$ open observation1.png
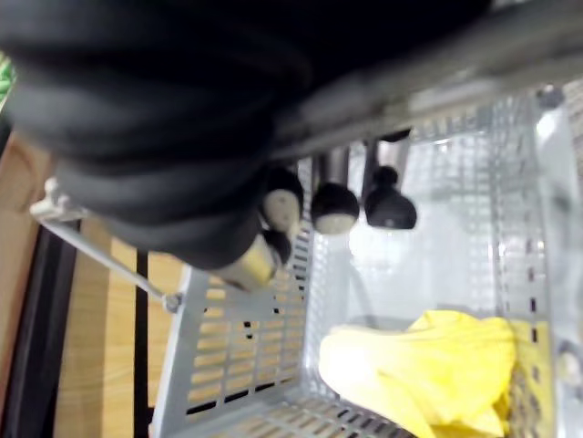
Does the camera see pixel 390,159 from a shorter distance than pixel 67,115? No.
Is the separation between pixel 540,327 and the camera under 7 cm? No.
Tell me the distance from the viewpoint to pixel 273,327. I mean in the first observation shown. Around 31.2 cm.
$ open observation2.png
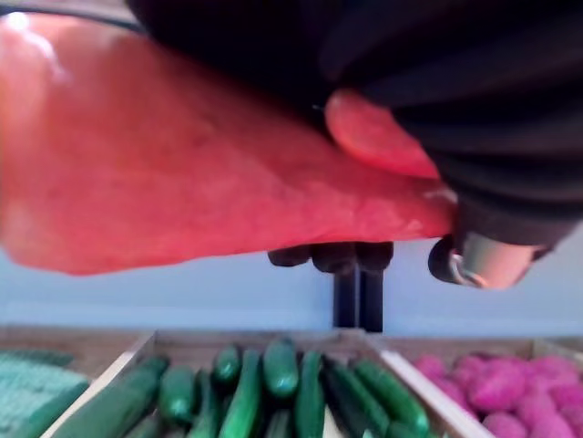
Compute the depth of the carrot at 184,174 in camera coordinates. Maybe 6.7 cm.
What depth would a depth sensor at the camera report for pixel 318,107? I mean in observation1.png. 5.9 cm.
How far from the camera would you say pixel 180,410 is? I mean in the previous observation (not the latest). It's about 22.1 cm away.
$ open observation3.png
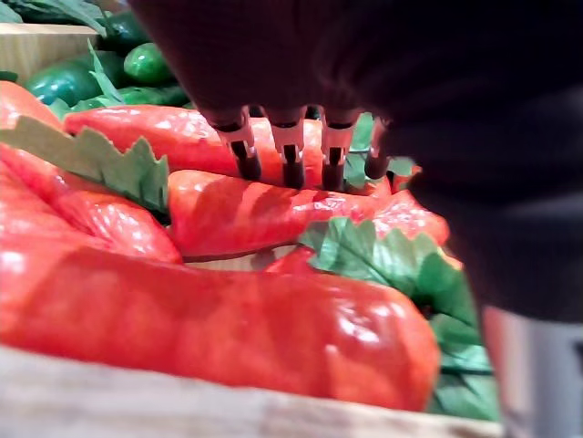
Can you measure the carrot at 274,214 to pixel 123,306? approx 7.4 cm
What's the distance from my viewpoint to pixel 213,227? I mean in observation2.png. 8.2 cm or so.
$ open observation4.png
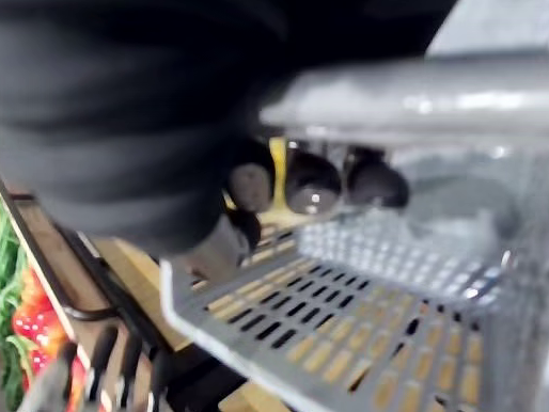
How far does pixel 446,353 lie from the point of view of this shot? I'd estimate 23.5 cm.
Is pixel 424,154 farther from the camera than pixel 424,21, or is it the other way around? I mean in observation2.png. Pixel 424,154 is more distant.
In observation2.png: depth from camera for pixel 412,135 I'd estimate 6.3 cm.
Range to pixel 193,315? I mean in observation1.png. Pixel 193,315 sits about 23.1 cm away.
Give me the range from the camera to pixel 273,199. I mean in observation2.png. Somewhere near 7.6 cm.
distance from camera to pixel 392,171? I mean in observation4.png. The depth is 10.9 cm.
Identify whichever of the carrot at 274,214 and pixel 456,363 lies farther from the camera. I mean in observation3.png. The farther one is the carrot at 274,214.
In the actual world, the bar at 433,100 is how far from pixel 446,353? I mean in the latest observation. Estimated: 24.2 cm.
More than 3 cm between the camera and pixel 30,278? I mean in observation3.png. Yes.
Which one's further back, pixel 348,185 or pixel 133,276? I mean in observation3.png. Pixel 348,185, by depth.
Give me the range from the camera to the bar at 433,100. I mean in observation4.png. Looks like 4.9 cm.
